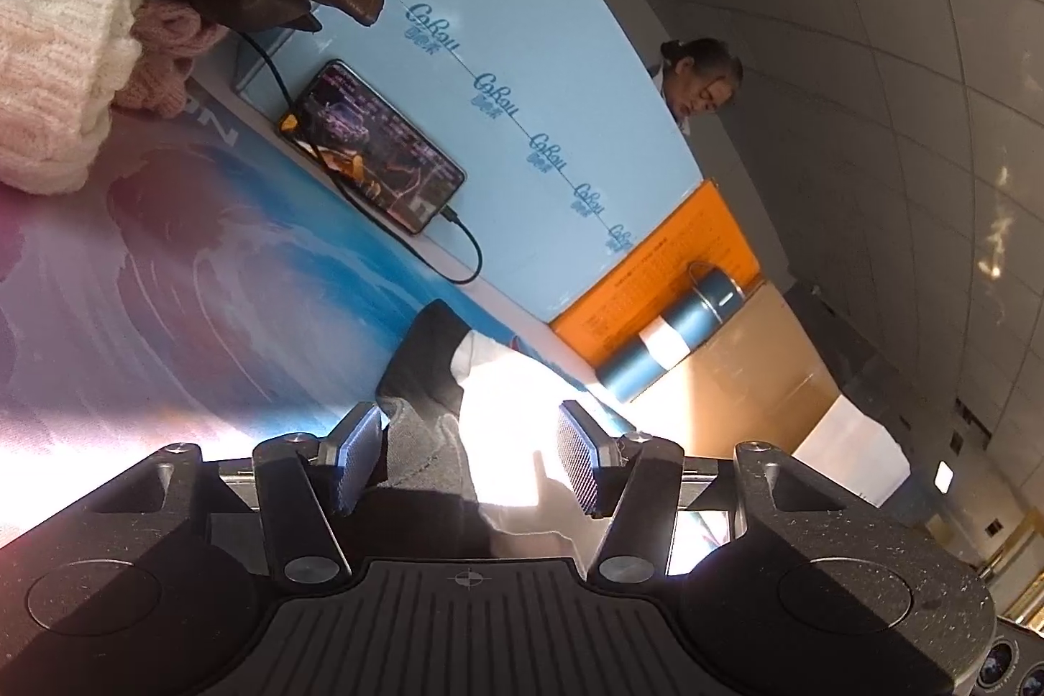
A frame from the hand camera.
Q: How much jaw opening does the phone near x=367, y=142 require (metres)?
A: 0.068 m
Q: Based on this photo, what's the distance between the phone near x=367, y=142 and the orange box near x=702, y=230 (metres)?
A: 0.467 m
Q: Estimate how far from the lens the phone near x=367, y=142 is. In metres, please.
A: 0.412 m
